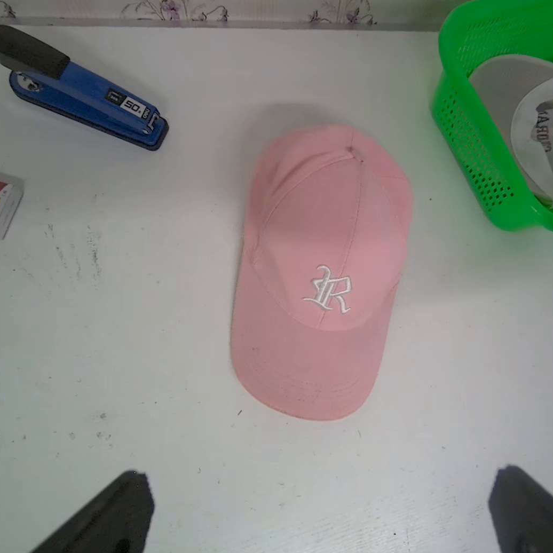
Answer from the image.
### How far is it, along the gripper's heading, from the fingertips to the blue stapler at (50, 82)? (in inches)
12.6 in

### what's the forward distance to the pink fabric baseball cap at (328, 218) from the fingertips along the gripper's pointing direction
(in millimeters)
222 mm

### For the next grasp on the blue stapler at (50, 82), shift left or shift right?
left

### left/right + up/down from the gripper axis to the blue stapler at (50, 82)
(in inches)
10.2 in to the left, 3.6 in up

